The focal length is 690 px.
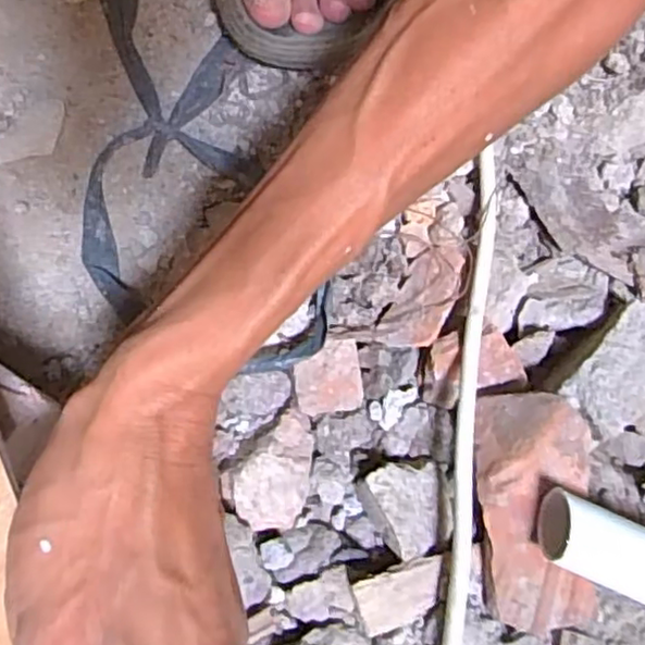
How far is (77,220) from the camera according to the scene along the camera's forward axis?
387mm

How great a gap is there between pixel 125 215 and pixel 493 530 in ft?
0.839

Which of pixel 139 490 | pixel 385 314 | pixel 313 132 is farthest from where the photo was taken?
pixel 385 314

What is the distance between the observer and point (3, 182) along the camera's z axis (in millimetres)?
380

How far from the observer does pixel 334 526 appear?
0.382 m

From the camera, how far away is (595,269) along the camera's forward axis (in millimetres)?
420

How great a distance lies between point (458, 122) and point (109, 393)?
0.478 ft

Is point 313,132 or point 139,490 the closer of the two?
point 139,490

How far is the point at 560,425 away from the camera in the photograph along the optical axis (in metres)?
0.367

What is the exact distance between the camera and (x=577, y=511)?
1.099 ft

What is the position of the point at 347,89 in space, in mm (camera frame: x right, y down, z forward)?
(9, -85, 241)

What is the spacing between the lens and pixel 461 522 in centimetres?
35.8

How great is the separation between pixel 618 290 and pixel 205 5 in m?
0.317

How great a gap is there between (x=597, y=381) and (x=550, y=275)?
0.070 meters

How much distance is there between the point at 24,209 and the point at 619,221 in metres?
0.356

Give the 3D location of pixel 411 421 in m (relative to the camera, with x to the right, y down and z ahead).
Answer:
(0.048, 0.051, 0.396)

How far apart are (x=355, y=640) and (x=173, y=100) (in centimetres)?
30.9

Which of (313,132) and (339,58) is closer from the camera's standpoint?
(313,132)

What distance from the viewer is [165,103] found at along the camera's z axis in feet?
1.336

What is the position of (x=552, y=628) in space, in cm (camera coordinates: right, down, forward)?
(10.9, 14.3, 36.4)

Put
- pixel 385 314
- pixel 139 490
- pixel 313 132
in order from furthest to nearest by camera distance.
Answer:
1. pixel 385 314
2. pixel 313 132
3. pixel 139 490

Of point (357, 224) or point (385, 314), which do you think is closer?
point (357, 224)

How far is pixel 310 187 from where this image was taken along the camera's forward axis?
0.231 meters
